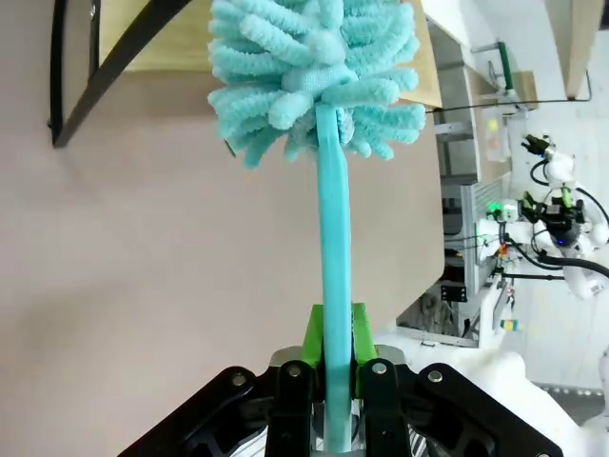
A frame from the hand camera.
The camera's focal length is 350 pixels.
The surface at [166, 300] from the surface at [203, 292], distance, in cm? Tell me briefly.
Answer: Estimated: 4.3 centimeters.
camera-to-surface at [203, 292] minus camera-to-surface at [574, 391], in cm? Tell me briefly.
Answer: Something like -235.2 centimeters.
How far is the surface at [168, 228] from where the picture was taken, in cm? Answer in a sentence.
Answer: It's roughly 31.3 centimeters from the lens.
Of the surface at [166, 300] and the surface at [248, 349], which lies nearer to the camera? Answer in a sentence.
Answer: The closer one is the surface at [166, 300].
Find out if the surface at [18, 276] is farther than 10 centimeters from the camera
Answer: Yep
